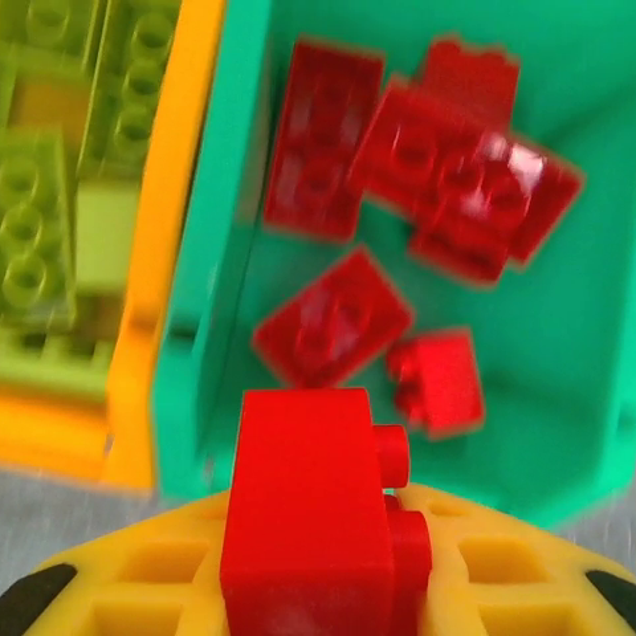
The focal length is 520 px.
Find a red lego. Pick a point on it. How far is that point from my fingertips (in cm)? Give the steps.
Where the fingertips would meet: at (327, 512), depth ≈ 9.4 cm
Red lego: at (306, 509), depth ≈ 6.3 cm
Forward = object depth - fingertip depth = 6.3 - 9.4 = -3.1 cm
Right of the fingertips ≈ -0.3 cm
Down from the fingertips ≈ -1.2 cm
Total distance = sqrt(forward^2 + right^2 + down^2) = sqrt((-3.1)^2 + (-0.3)^2 + (-1.2)^2) = 3.3 cm
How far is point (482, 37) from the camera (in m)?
0.17
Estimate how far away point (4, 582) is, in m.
0.19
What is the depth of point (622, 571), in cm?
6.3
